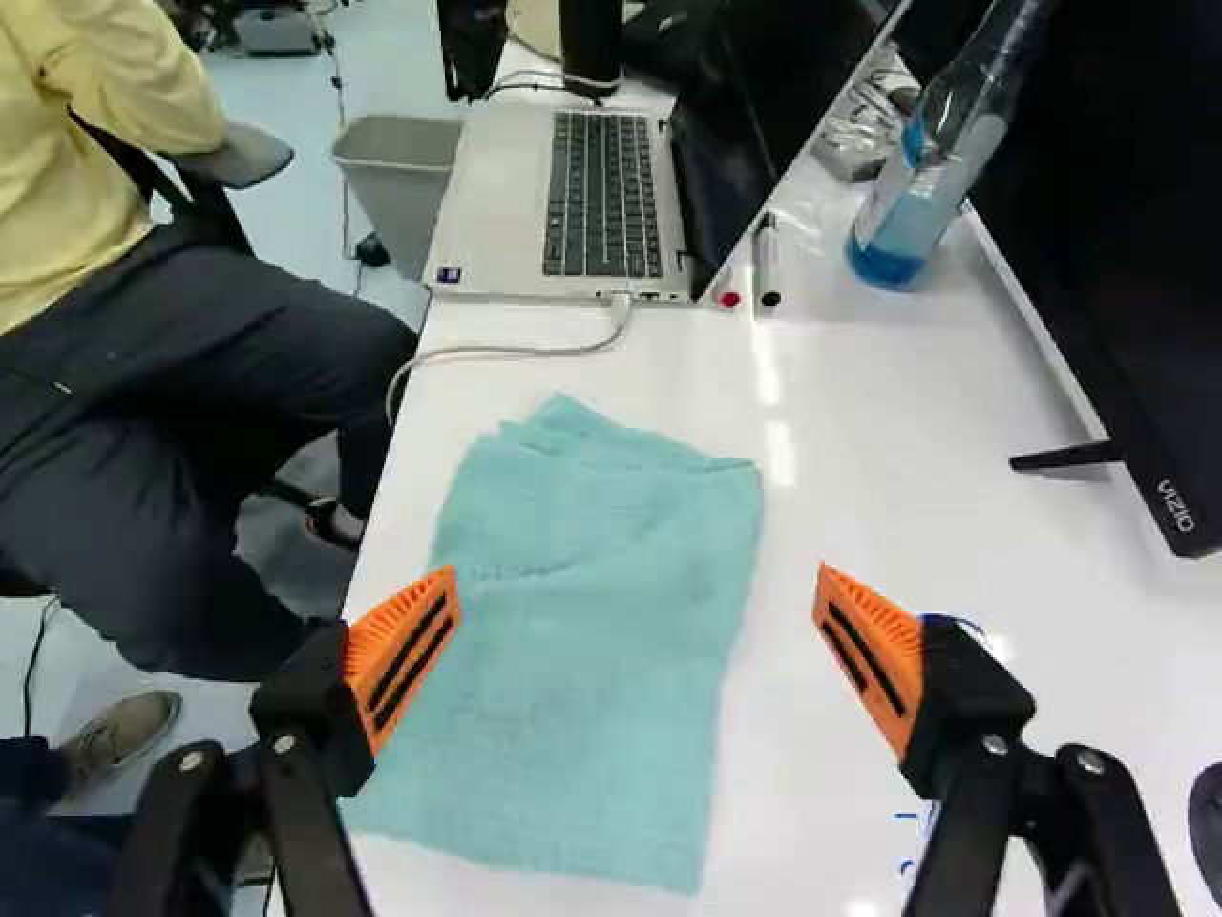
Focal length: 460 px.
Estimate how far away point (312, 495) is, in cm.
101.2
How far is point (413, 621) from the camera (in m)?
0.146
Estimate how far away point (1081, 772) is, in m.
0.093
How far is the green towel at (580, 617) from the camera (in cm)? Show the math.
Actual size ~ 23.5 cm
Edges: (516, 868), (629, 429)
Size in pixels = sqrt((629 - 516)**2 + (868 - 429)**2) = 453 px
Depth = focal length * actual size / size in pixels = 460 * 23.5 / 453 = 23.9 cm
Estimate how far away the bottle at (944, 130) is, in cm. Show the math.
Actual size ~ 6.9 cm
Edges: (912, 112), (991, 158)
Size in pixels = sqrt((991 - 912)**2 + (158 - 112)**2) = 91 px
Depth = focal length * actual size / size in pixels = 460 * 6.9 / 91 = 34.9 cm
